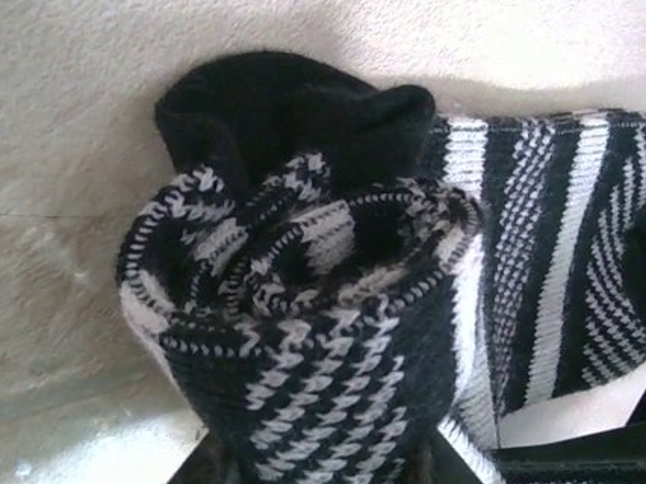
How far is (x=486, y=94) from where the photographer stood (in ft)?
0.419

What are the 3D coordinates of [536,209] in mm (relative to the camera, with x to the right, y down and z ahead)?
(49, -8, 137)

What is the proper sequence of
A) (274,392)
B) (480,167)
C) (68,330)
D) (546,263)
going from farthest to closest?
(546,263), (480,167), (68,330), (274,392)

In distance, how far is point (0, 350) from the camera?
82 mm

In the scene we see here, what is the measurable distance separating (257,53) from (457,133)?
42 mm

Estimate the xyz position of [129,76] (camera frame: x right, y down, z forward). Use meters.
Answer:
(-0.027, -0.023, 0.081)

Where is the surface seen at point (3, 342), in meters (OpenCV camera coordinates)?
(-0.045, 0.014, 0.082)

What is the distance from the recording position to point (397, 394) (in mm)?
69

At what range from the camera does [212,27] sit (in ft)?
0.284

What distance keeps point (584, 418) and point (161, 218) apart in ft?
0.625

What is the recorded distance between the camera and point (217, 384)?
2.51 inches

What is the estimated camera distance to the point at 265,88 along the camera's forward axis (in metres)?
0.089

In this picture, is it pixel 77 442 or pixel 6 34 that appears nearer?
pixel 6 34

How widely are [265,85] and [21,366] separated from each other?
55 millimetres

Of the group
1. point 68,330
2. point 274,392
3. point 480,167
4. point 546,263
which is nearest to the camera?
point 274,392

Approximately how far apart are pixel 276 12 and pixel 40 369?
65 millimetres

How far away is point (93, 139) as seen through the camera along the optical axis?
0.081 meters

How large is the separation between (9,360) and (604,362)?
15.4 cm

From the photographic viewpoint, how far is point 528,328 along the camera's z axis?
153mm

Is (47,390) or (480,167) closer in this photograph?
(47,390)

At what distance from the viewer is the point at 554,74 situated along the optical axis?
0.140 meters

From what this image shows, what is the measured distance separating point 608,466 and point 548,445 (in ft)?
0.038
